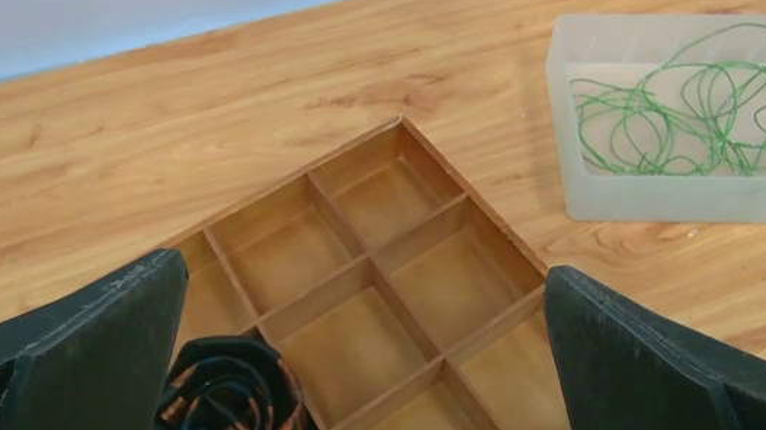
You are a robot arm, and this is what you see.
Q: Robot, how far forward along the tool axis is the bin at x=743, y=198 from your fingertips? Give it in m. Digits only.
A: 0.206
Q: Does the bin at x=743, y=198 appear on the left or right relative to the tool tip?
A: right
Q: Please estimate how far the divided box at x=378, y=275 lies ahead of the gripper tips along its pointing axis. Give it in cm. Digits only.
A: 15.4
